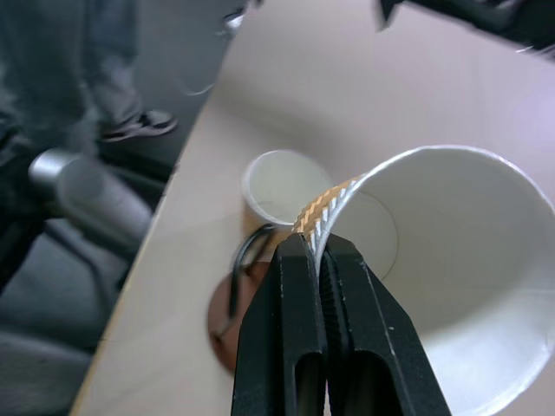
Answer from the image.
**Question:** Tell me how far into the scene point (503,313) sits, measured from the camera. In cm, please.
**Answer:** 10.8 cm

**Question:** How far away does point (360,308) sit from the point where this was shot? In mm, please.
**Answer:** 64 mm

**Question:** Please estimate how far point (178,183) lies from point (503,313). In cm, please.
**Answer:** 30.7 cm

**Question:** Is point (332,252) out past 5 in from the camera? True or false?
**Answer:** False

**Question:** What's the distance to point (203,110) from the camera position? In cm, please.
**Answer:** 41.1 cm

